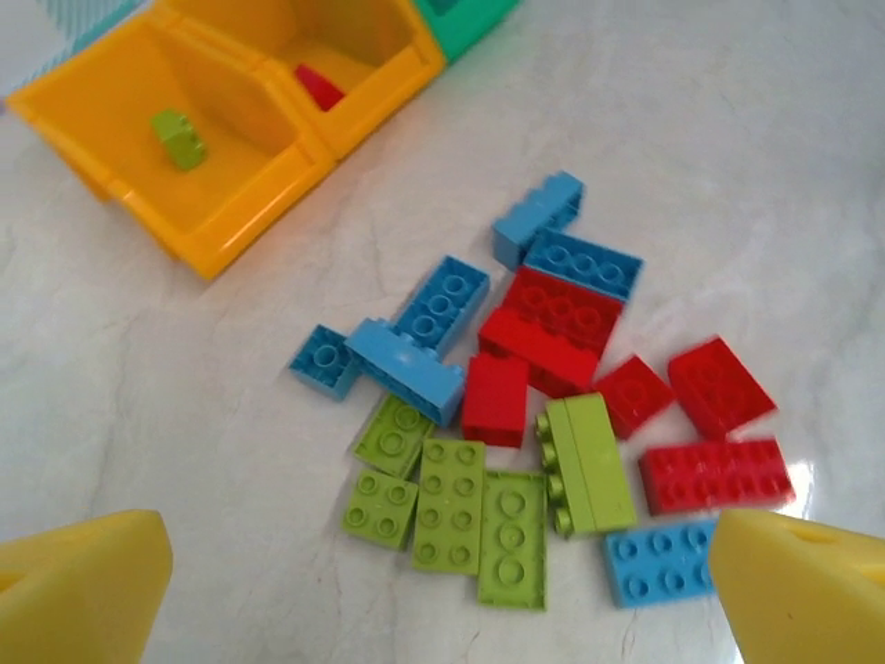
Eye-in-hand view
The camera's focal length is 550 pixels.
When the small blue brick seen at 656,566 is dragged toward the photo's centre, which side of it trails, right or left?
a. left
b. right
b
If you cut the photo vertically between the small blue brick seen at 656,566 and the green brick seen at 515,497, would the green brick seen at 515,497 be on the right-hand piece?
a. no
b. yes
a
